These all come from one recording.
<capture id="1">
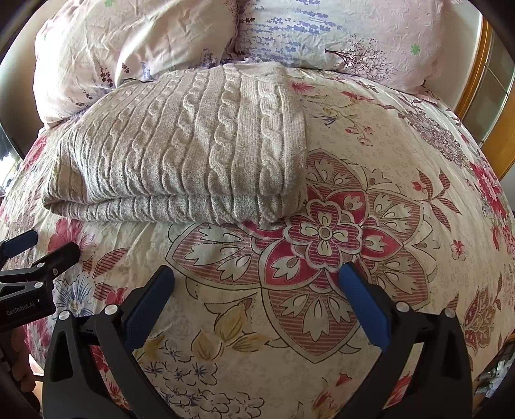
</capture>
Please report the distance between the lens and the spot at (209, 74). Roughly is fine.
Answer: Approximately 161 millimeters.
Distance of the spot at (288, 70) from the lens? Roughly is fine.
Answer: About 287 millimeters.
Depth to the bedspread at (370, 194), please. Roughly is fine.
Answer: It's about 149 millimeters away.
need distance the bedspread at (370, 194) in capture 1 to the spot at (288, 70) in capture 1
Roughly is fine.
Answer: Estimated: 273 millimeters.
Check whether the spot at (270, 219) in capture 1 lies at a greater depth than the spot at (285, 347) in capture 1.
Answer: yes
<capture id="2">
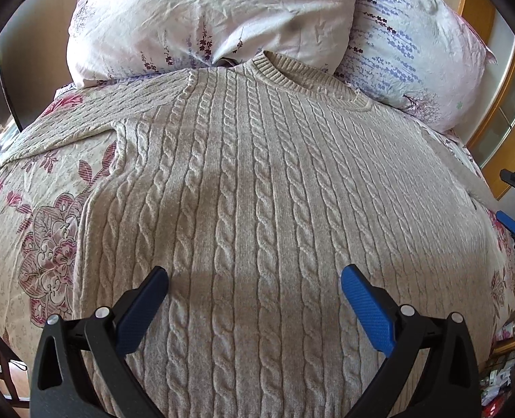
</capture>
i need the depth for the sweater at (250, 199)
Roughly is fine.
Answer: Approximately 146 millimeters.
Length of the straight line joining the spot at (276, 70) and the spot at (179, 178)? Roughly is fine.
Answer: Just about 248 millimeters.
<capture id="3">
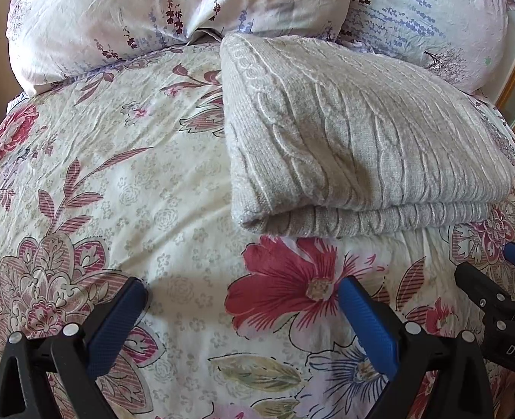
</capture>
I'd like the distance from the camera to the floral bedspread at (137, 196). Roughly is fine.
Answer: Around 126 millimeters.
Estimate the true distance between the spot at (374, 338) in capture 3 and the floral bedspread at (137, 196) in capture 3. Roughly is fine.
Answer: ~141 millimeters
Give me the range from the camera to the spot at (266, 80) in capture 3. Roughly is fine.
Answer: The spot at (266, 80) in capture 3 sits about 106 millimeters away.
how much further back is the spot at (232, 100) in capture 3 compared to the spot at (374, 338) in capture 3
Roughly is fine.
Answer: 46 millimeters, approximately.
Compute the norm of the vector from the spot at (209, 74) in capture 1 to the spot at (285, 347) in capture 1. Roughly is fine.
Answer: I get 233 millimeters.
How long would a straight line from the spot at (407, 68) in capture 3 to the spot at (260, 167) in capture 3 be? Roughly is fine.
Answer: Estimated: 200 millimeters.
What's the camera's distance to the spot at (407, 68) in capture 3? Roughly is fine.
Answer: The spot at (407, 68) in capture 3 sits about 160 millimeters away.
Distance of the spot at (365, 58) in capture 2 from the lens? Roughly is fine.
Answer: I'd estimate 270 millimeters.
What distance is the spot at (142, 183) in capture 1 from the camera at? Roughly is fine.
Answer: 108 millimeters.
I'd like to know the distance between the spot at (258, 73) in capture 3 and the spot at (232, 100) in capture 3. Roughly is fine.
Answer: I'd say 22 millimeters.
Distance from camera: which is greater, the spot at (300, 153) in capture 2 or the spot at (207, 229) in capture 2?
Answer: It would be the spot at (300, 153) in capture 2.
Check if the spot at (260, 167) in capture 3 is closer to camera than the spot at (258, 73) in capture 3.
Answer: yes
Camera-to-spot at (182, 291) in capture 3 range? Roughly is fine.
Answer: Roughly 100 millimeters.
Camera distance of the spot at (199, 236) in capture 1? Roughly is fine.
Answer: Approximately 128 millimeters.
